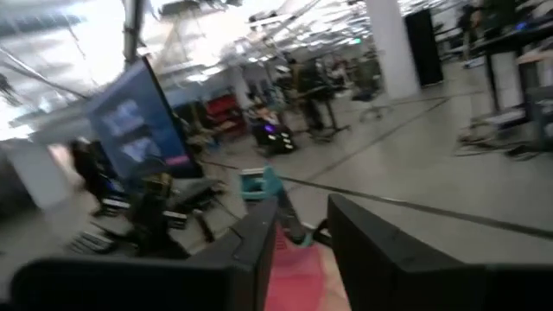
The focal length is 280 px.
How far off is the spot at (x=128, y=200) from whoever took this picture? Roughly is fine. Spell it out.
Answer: sixty-one centimetres
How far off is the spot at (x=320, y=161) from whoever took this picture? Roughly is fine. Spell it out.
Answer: four hundred thirty-seven centimetres
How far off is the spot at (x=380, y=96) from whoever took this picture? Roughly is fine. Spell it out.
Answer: five hundred eighty-five centimetres
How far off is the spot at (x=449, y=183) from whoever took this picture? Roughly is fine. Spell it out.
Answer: two hundred forty-eight centimetres
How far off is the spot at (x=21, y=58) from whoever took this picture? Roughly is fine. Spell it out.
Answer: three hundred sixty-eight centimetres
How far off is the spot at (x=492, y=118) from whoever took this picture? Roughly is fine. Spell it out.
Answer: three hundred twenty-three centimetres
